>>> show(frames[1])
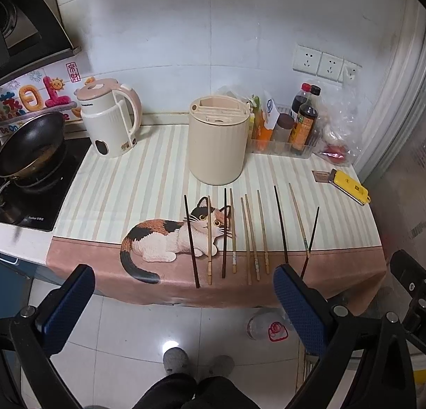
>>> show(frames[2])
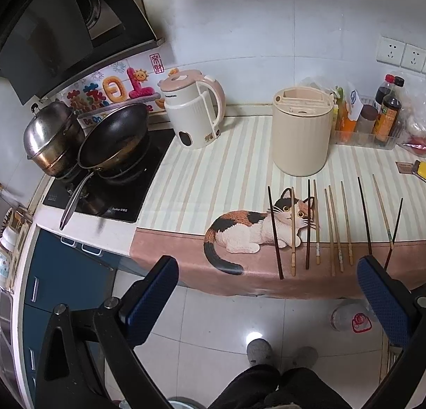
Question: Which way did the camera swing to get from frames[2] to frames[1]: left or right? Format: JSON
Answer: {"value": "right"}

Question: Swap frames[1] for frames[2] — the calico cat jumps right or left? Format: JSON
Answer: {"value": "right"}

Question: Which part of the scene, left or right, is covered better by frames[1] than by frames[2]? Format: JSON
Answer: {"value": "right"}

